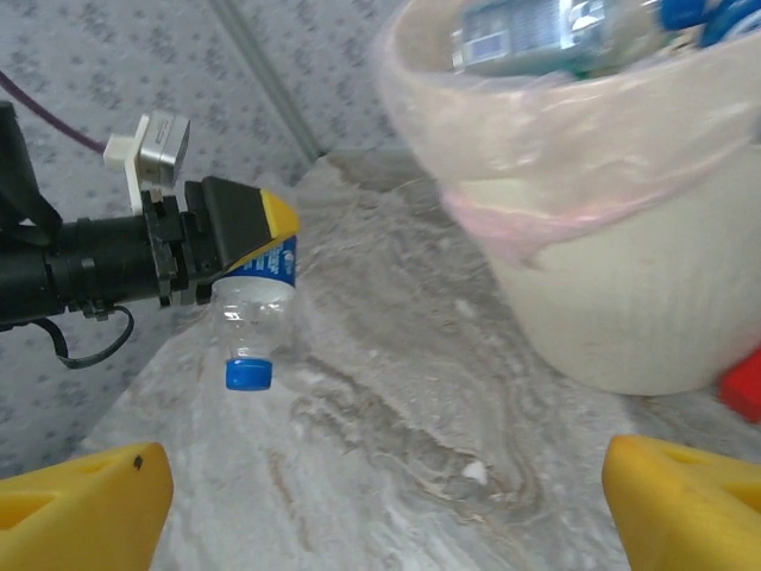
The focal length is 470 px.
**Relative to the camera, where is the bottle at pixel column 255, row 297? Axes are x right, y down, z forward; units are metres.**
[-0.084, 0.008, 0.309]

